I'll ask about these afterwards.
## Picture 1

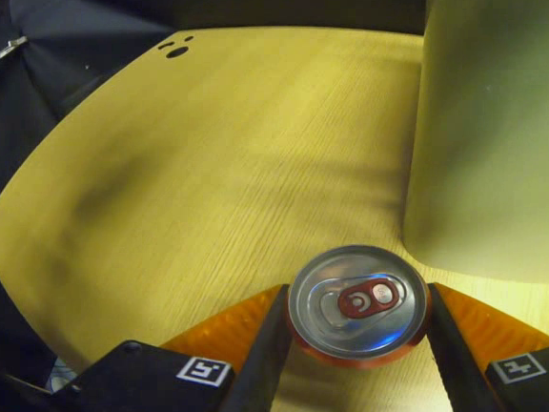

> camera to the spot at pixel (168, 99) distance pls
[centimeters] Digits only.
48.1
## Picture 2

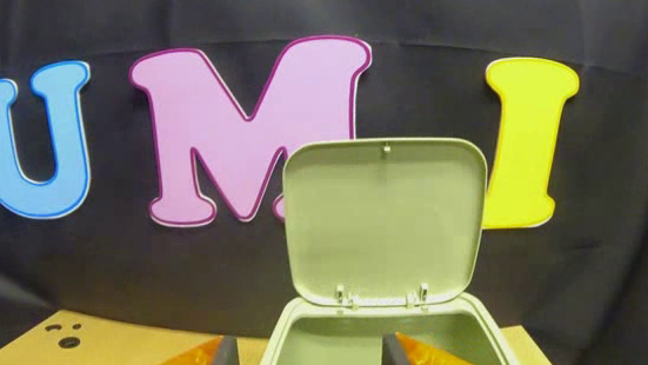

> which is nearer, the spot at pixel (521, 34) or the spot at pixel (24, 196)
spot at pixel (521, 34)
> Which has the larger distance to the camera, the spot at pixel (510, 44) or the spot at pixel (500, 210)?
spot at pixel (500, 210)
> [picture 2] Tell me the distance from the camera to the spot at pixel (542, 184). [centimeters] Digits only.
52.9
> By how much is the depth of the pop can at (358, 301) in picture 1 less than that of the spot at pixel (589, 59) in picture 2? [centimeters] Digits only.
34.2
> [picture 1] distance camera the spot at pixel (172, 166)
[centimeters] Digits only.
37.3
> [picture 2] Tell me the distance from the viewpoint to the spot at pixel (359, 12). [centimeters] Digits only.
46.8
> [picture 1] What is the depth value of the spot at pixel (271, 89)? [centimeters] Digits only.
42.2
